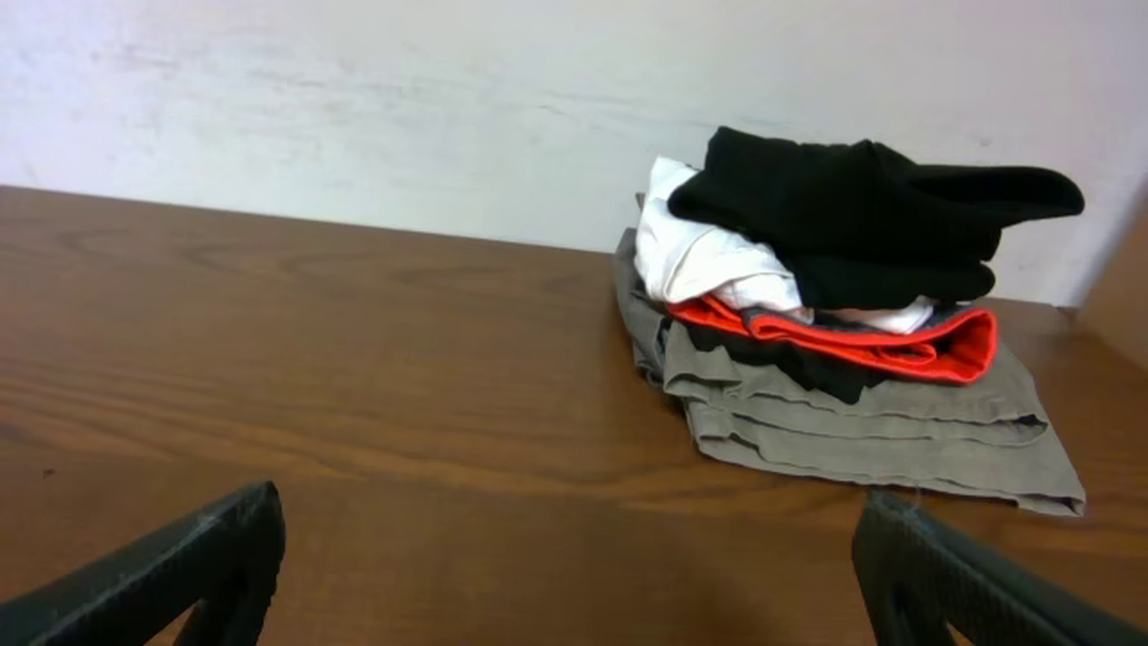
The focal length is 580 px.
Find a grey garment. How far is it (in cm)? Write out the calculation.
Pixel: (1023, 474)
Opposite edges: (699, 445), (1073, 472)
Size in the image = √((1073 - 699)² + (472 - 445)²) = 375 px
Real size ≈ 22.7 cm
Depth = focal length × real size / size in the image = 580 × 22.7 / 375 = 35.1 cm
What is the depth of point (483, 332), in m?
0.459
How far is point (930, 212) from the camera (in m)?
0.313
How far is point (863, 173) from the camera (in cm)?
31.6
